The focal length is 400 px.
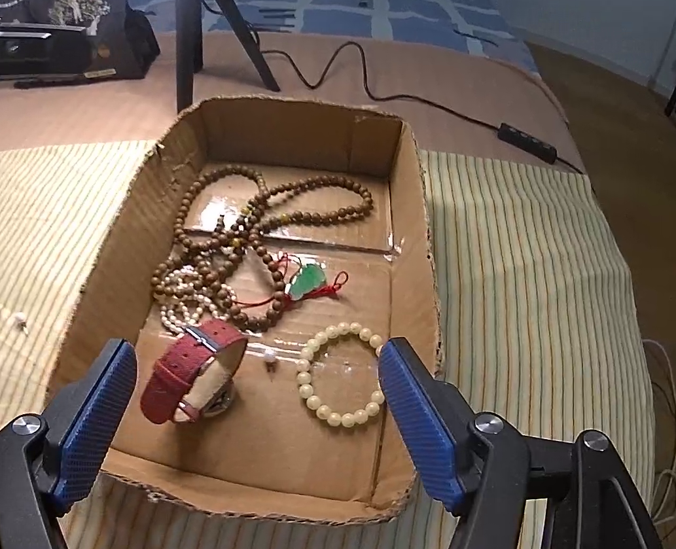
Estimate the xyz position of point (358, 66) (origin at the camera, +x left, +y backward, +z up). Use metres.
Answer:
(-0.033, -0.438, 0.246)

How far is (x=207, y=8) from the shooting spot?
563 mm

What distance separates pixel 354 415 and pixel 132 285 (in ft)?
0.493

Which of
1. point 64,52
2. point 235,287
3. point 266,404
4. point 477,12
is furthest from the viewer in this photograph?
point 477,12

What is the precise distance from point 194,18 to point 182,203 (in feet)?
0.594

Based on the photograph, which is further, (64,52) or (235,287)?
(235,287)

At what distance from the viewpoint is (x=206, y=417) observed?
20.7 cm

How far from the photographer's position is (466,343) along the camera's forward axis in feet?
0.825

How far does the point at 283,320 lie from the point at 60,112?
0.379m

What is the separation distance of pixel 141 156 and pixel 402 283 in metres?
0.251

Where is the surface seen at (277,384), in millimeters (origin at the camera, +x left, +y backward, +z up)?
(33, -223, -63)

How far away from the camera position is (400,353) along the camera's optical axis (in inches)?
4.41

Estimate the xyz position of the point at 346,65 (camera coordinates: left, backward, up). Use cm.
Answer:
(-1.9, -43.7, 24.7)

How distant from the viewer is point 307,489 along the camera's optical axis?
0.192 metres

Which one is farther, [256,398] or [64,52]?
[256,398]

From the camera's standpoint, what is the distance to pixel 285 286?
10.13 inches

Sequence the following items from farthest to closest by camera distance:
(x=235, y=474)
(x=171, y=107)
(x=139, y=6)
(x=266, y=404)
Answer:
(x=139, y=6)
(x=171, y=107)
(x=266, y=404)
(x=235, y=474)

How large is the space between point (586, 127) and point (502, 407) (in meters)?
1.210

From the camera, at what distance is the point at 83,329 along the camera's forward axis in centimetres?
17.6

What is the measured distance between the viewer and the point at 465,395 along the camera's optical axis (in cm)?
23.3

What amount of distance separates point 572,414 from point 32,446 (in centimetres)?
28.7

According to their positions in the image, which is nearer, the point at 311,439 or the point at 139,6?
the point at 311,439

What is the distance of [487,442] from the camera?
7.6cm
